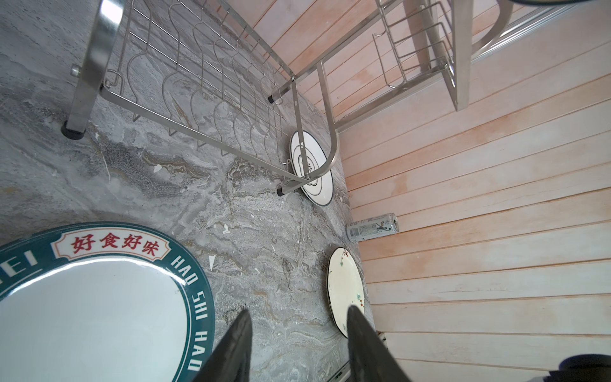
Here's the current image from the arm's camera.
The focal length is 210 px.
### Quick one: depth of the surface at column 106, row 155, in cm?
I'd say 23.3 cm.

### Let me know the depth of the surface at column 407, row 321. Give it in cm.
Looks like 67.3 cm.

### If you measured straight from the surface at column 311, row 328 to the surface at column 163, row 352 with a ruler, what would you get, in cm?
Close to 27.0 cm.

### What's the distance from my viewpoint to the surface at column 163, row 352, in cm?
Close to 22.5 cm.

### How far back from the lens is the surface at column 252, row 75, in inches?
Roughly 19.5 in from the viewpoint.

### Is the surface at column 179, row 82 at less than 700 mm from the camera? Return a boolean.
true

